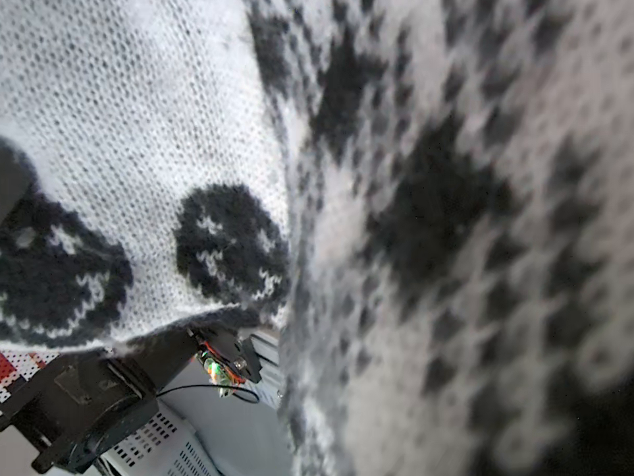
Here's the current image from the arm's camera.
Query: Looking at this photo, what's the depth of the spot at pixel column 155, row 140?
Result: Close to 0.16 meters.
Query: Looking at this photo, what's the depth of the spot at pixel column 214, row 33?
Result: Close to 0.14 meters.
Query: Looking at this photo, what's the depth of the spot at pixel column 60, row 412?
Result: Close to 0.41 meters.
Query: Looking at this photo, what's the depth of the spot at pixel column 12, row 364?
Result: Close to 0.74 meters.
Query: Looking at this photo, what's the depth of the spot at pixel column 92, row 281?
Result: Close to 0.19 meters.
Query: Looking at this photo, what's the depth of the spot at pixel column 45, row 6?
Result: Close to 0.15 meters.
